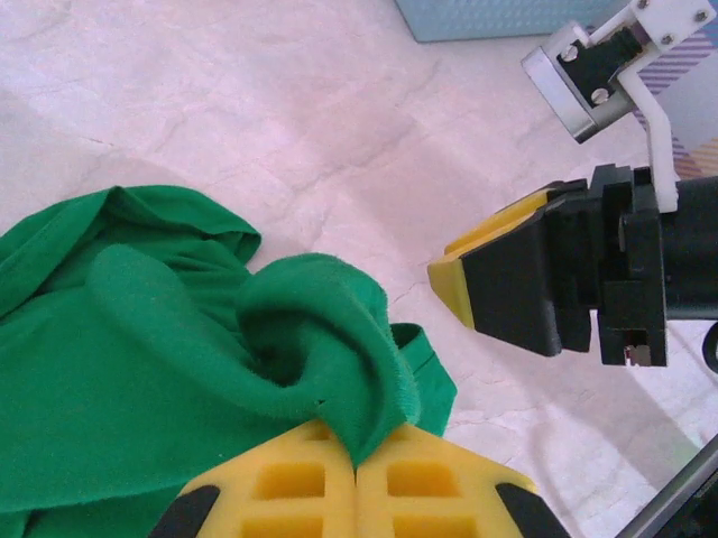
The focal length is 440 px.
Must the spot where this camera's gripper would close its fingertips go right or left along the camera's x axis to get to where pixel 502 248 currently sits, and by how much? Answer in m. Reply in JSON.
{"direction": "right", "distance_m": 0.059}

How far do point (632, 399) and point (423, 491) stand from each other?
0.41 meters

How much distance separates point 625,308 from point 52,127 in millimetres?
381

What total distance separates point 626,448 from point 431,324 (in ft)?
0.66

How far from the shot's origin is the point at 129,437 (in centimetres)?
19.4

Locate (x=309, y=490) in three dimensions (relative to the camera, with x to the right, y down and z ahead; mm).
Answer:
(-7, 36, 73)

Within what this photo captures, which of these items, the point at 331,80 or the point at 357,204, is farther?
the point at 331,80

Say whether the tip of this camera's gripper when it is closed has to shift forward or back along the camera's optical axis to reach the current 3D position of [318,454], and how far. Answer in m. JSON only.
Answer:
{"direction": "back", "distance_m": 0.020}

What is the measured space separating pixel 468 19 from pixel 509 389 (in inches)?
14.93

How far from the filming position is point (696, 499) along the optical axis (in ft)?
1.20

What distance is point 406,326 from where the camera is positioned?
30.7 centimetres

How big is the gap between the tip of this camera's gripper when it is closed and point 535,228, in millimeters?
113

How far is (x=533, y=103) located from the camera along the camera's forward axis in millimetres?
498

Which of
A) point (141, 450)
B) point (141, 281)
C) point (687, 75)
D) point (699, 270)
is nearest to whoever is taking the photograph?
point (699, 270)

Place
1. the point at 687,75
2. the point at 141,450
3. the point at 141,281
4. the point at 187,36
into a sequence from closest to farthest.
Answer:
the point at 141,450 < the point at 141,281 < the point at 187,36 < the point at 687,75

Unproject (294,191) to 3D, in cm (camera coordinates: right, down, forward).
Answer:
(-4.8, -6.6, 36.6)

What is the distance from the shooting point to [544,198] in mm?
210

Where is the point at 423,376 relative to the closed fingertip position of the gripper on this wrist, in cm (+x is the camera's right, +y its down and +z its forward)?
(4.7, 3.6, 20.3)

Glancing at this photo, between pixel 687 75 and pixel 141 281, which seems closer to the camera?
pixel 141 281

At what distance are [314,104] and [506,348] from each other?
27.6cm

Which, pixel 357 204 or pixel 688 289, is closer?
pixel 688 289

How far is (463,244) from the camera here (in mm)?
229

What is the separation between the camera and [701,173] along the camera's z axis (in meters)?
0.57

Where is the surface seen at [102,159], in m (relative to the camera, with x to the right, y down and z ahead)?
(-0.187, -0.083, 0.326)

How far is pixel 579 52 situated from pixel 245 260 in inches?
9.65

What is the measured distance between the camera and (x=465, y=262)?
0.614 feet

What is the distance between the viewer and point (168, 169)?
0.34 meters
